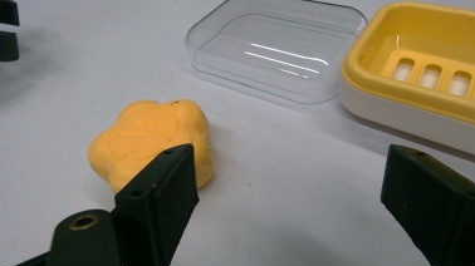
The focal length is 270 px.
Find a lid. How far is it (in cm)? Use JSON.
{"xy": [269, 47], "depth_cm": 23.2}
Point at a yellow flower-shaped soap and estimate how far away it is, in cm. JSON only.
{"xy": [153, 127], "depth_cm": 14.0}
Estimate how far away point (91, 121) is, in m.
0.200
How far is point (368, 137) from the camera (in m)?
0.165
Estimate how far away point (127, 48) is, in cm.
25.6
